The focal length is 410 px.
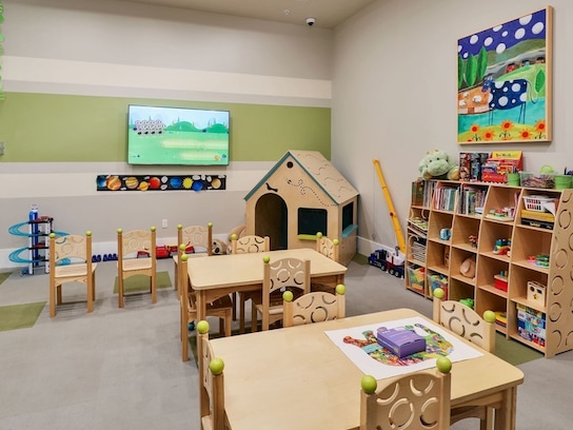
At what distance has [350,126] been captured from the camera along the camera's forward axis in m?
6.04

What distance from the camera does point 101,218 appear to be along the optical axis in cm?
554

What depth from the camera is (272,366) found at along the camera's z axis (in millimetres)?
1518

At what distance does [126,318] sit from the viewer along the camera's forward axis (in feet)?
11.8

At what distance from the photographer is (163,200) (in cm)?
580

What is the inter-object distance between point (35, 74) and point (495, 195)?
537 centimetres

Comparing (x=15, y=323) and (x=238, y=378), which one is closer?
(x=238, y=378)

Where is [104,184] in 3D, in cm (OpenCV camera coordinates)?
(-241, -40, 553)

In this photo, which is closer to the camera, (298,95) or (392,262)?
(392,262)

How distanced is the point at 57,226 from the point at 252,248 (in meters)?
3.13

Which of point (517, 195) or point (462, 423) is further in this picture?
point (517, 195)

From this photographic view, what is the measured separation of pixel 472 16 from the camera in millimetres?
3809

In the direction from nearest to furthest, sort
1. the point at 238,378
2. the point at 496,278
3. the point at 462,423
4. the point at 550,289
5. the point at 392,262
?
the point at 238,378 < the point at 462,423 < the point at 550,289 < the point at 496,278 < the point at 392,262

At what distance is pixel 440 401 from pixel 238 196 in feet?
16.9

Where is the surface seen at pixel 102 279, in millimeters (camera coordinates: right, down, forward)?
(-2082, 735, 4711)

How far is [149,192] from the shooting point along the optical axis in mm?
5727

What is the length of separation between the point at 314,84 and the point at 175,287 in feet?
12.6

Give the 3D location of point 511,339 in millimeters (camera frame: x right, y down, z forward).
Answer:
(1704, 946, 3079)

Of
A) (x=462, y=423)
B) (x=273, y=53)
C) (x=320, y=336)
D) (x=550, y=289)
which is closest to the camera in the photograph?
(x=320, y=336)

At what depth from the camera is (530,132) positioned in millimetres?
3235

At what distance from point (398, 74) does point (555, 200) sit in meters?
2.64

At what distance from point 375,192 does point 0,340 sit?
14.0 ft

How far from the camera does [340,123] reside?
6.32m
